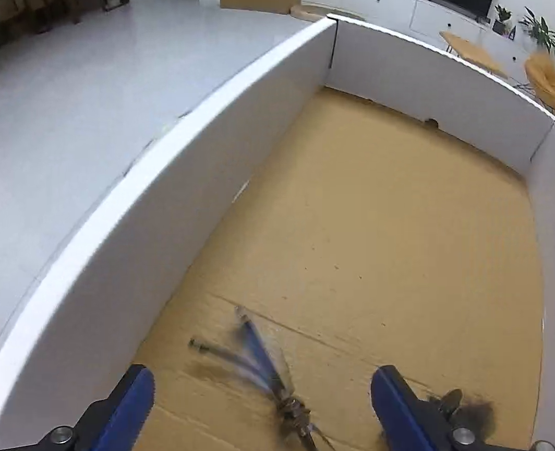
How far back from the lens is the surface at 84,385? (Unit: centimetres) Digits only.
12.1
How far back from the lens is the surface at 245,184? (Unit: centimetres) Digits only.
26.2
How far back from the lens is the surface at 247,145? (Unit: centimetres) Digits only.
22.9
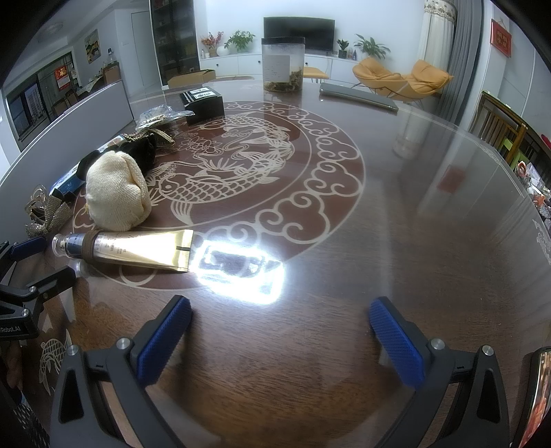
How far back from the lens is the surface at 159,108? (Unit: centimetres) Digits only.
23.9
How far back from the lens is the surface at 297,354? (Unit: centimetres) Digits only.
9.8
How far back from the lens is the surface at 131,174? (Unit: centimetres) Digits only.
12.3
